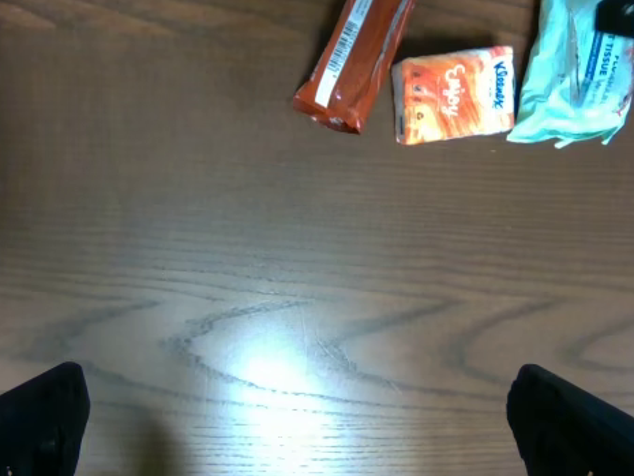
The arm's lateral step to align the jaws with the red-orange snack bar located at (334, 97) is 2.4 cm to the right.
In the tool frame, the teal wipes pack located at (580, 82)'s up/down displacement from the approach line is 3.6 cm up.
Compared with the fingertips, the teal wipes pack located at (580, 82) sits off to the side by 17.7 cm to the right.
Aligning the claw with the orange tissue pack located at (451, 87) in the gripper frame takes 9.7 cm to the right and 3.2 cm up.
Moving straight along its axis, the tool tip reaches the level of the teal wipes pack located at (580, 82) after 21.7 cm.
The axial distance from the jaws to the red-orange snack bar located at (334, 97) is 22.2 cm.
